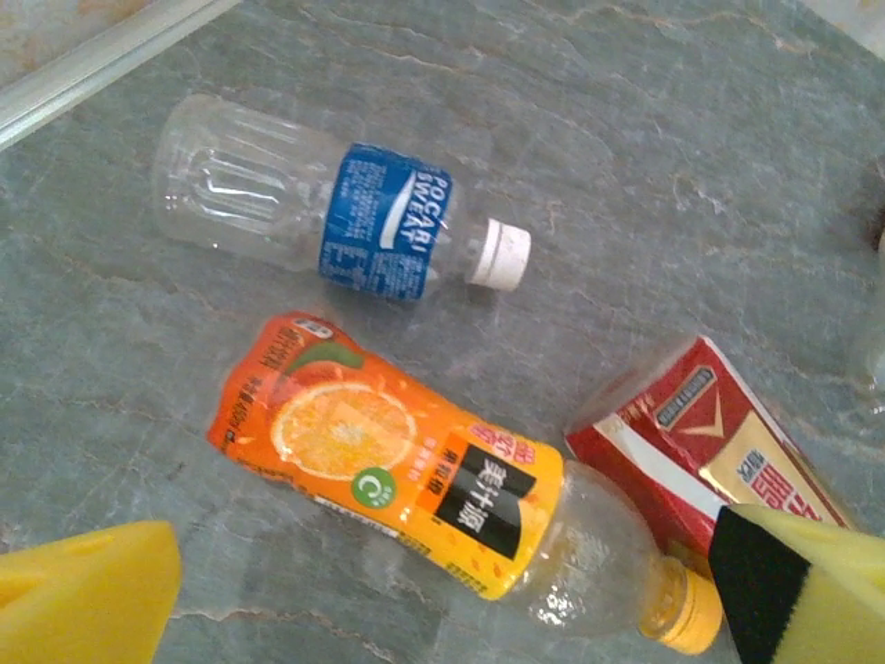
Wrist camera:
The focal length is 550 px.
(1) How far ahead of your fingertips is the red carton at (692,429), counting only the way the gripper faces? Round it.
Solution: 10 cm
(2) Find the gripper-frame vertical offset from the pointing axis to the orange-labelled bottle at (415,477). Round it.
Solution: down 6 cm
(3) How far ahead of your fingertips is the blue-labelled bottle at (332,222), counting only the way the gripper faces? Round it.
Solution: 15 cm
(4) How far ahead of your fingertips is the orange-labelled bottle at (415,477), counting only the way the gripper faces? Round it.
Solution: 8 cm
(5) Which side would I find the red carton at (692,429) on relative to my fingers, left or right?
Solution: right
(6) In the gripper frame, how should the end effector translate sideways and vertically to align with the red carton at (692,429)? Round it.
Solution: right 10 cm and down 5 cm
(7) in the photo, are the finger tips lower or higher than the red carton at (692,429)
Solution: lower
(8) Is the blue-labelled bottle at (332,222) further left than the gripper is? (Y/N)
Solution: Y
